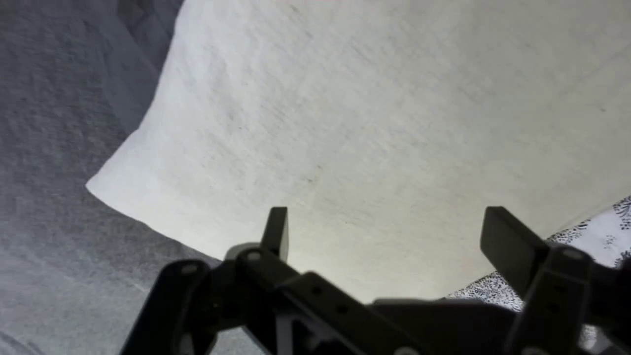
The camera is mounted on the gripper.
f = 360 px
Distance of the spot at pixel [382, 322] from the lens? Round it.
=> 8 cm.
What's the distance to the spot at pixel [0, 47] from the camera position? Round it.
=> 47 cm.
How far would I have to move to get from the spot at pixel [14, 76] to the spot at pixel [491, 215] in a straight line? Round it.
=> 62 cm.
